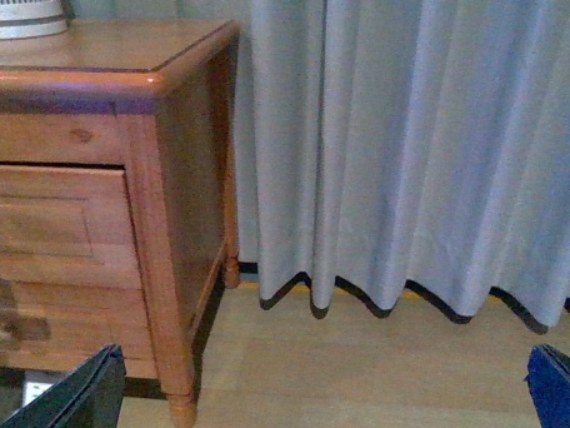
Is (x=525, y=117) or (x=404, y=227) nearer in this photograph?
(x=525, y=117)

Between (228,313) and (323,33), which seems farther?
(228,313)

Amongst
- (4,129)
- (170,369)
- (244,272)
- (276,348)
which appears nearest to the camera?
(4,129)

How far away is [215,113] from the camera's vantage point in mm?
760

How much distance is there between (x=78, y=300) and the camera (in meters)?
0.57

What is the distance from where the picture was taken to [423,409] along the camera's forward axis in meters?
0.76

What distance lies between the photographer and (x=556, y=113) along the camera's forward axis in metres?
0.76

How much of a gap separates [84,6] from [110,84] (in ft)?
1.41

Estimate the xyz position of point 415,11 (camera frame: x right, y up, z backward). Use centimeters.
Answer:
(18.0, 27.8, -70.8)

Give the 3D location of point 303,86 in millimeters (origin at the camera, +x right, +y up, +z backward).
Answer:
(28, 199, -804)

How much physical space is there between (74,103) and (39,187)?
0.10 meters

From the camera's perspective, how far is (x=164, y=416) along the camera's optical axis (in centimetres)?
74.4

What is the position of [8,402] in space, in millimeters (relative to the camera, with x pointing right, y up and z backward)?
(-443, -301, -768)

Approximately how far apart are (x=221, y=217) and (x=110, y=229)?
13.70 inches

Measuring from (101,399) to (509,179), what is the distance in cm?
76.2

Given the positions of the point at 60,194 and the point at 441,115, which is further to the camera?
the point at 441,115

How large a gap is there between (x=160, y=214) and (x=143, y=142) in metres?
0.08

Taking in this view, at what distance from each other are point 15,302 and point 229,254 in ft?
1.50

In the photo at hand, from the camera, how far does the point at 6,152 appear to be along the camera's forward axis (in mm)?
492

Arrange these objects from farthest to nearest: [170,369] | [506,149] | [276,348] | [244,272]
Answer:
[244,272], [276,348], [506,149], [170,369]

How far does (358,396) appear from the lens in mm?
785

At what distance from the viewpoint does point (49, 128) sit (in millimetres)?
476

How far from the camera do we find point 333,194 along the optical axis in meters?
0.83
